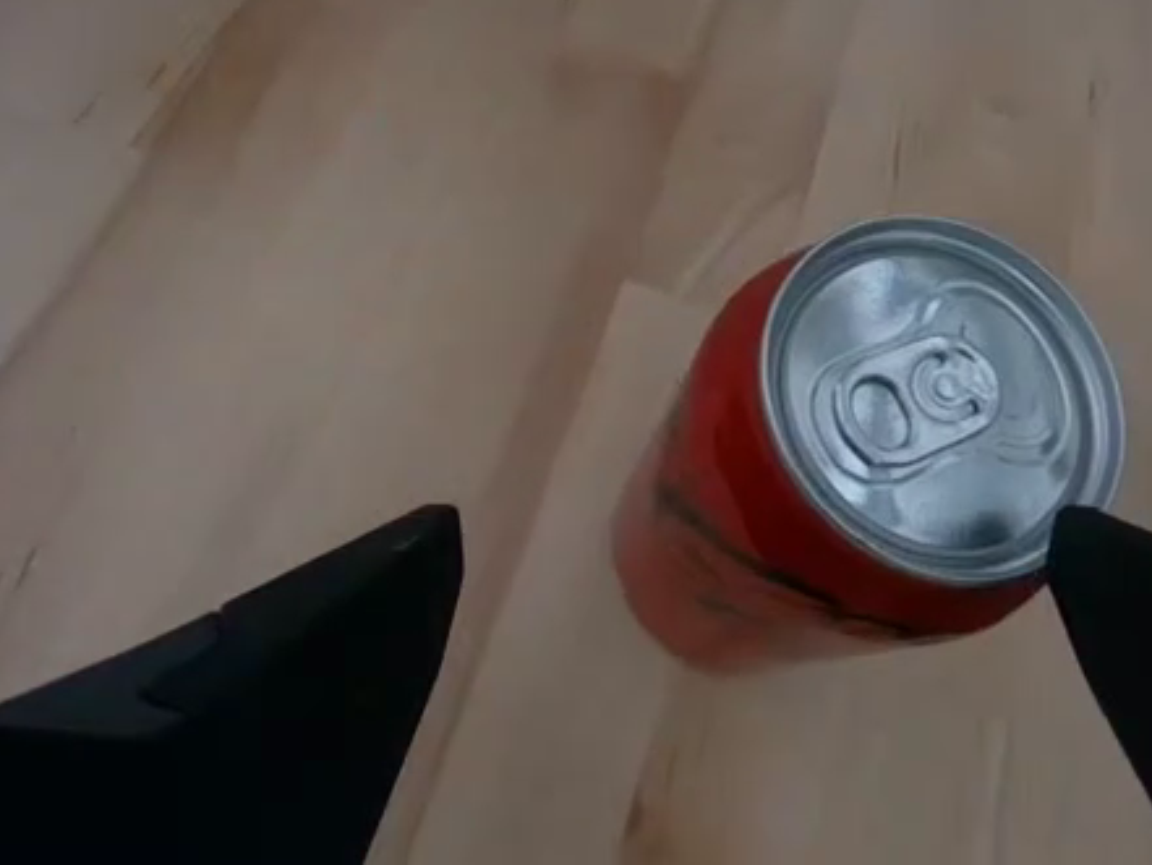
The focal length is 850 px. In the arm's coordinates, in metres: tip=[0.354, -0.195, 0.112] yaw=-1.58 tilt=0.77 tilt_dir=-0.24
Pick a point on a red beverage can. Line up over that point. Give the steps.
Red beverage can: pixel (892, 448)
Going straight down, the gripper lands at: (744, 563)
Error right in the picture: about 0.017 m
Error up in the picture: about 0.014 m
Picture right, in the arm's axes = (cos(yaw), sin(yaw)) = (cos(-1.58), sin(-1.58)) = (-0.009, -1.000)
Picture up, in the arm's axes = (-sin(yaw), cos(yaw)) = (1.000, -0.009)
Move = error right * picture right + error up * picture up = 0.017 * (-0.009, -1.000) + 0.014 * (1.000, -0.009) = (0.014, -0.017) m
New position = tip + move = (0.354, -0.195) + (0.014, -0.017) = (0.368, -0.212) m
Distance to move = sqrt(0.014^2 + (-0.017)^2) = 0.022 m
Lined up before the move (within 0.02 m)? 0.022 >= 0.02, so no
